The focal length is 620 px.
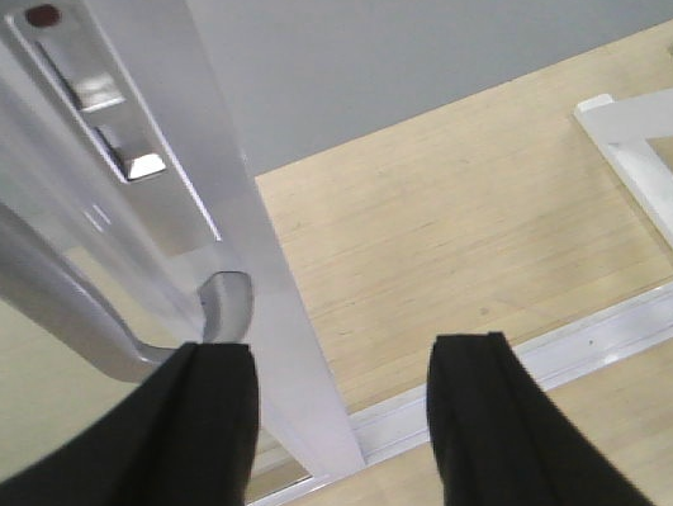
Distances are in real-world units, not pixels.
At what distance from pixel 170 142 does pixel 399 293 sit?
36.77 inches

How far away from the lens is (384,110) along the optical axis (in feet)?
4.392

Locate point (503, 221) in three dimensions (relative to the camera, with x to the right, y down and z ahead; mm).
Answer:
(314, -60, 1174)

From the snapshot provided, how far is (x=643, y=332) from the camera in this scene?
1034 mm

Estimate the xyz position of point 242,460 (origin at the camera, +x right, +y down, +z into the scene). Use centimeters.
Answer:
(-1.4, 3.2, 9.8)

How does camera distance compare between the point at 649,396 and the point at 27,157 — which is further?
the point at 649,396

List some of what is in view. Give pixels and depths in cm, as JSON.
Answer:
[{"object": "handle", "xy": [38, 291], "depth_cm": 21.5}]

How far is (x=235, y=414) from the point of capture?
0.096 meters

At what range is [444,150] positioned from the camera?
4.142 ft

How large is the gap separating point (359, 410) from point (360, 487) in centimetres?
11.7

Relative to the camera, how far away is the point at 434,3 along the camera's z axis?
4.788 ft

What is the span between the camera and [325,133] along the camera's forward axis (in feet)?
4.374

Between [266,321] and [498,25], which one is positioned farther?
[498,25]

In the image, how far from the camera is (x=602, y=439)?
0.985 meters

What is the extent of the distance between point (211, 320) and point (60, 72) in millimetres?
178

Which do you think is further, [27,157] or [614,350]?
[614,350]

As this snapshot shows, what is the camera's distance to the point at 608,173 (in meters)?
1.188

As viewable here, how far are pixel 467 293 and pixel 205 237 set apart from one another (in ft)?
2.896
